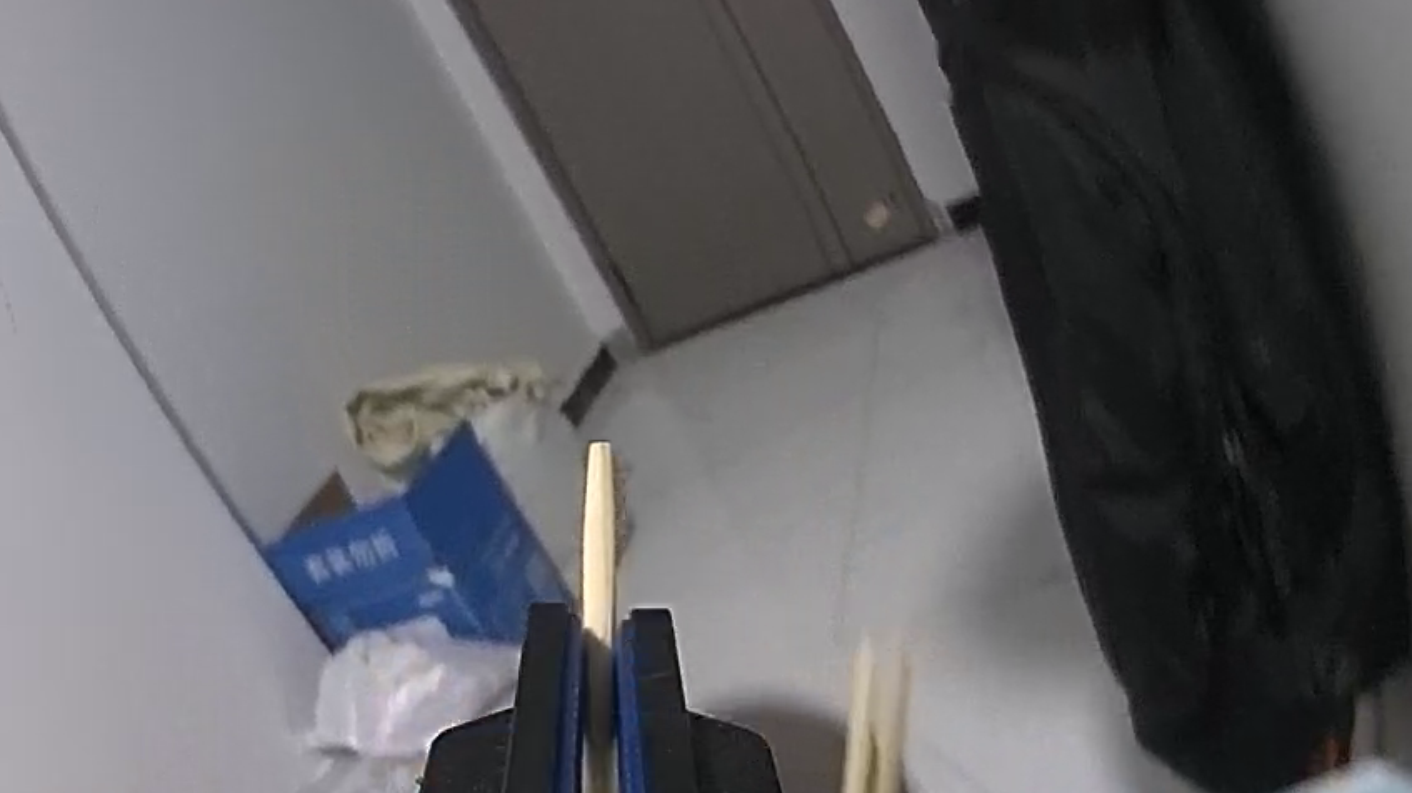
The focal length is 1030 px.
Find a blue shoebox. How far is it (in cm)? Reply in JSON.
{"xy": [455, 555], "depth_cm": 140.5}
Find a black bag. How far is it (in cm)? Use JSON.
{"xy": [1159, 225], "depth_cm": 32.5}
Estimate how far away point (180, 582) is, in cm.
130.3
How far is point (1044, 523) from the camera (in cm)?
121.6
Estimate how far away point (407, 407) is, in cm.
165.2
